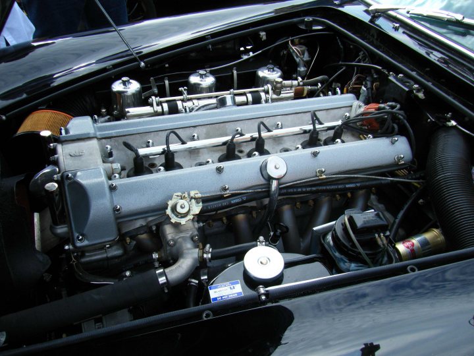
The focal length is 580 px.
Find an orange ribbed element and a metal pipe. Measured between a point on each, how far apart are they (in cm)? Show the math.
Orange ribbed element: pixel (45, 121), depth ≈ 128.1 cm
Metal pipe: pixel (237, 140), depth ≈ 125.9 cm
Difference across the image ≈ 42.7 cm
Depth difference = 128.1 - 125.9 = 2.2 cm
Total distance = √(difference across the image² + depth difference²) = √(42.7² + 2.2²) = 42.8 cm
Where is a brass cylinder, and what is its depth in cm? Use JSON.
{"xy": [421, 245], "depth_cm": 115.1}
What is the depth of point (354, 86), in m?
1.509
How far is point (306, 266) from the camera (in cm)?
105.8
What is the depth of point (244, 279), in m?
1.014
